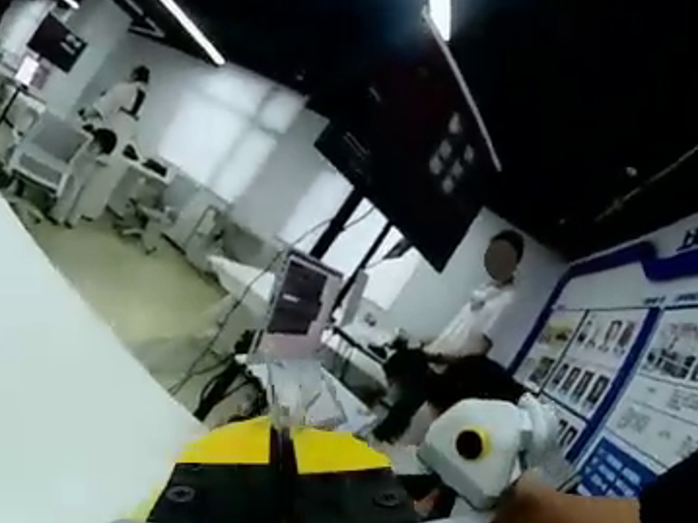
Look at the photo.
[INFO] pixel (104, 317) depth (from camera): 7 ft
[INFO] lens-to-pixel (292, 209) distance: 16 ft
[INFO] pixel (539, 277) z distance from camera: 14 ft
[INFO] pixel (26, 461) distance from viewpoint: 1 ft
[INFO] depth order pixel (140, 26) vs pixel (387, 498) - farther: pixel (140, 26)
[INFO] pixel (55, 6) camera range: 15 ft
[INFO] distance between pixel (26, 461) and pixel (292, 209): 15 ft
